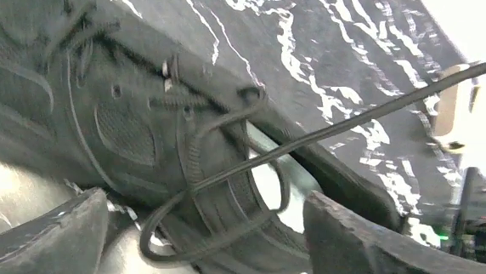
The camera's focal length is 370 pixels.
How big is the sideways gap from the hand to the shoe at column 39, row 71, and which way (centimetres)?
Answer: It comes to 6.6 centimetres to the left.
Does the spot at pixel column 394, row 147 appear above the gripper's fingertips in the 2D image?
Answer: Yes.
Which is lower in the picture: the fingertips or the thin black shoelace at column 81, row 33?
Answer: In the picture, the fingertips appear lower than the thin black shoelace at column 81, row 33.
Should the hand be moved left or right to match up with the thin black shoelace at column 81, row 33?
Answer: Pretty sure it's left.
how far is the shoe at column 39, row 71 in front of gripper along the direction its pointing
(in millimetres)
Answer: 36 millimetres.
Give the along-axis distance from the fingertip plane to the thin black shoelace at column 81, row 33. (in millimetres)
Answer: Roughly 52 millimetres.
